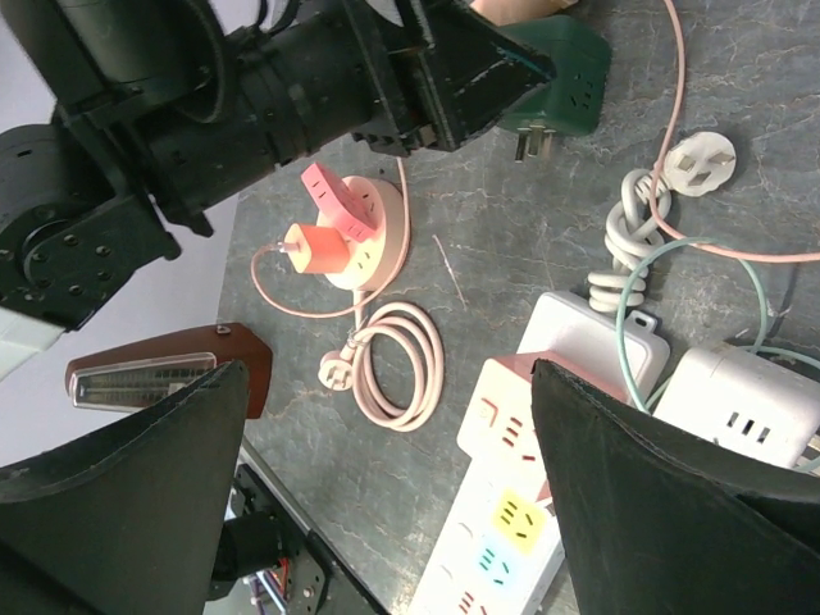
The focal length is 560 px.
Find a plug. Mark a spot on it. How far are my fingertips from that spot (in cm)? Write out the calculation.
Where the fingertips would meet: pixel (388, 373), depth ≈ 14.9 cm
Plug: pixel (700, 163), depth ≈ 28.5 cm
Ahead = object depth − fingertip depth = 28.5 − 14.9 = 13.6 cm
Right of the fingertips ≈ 16.0 cm
Down from the fingertips ≈ -9.3 cm
Total distance = √(ahead² + right² + down²) = √(13.6² + 16.0² + (-9.3)²) = 23.0 cm
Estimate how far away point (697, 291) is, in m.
0.308
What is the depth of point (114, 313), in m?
0.727
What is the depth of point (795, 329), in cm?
27.5
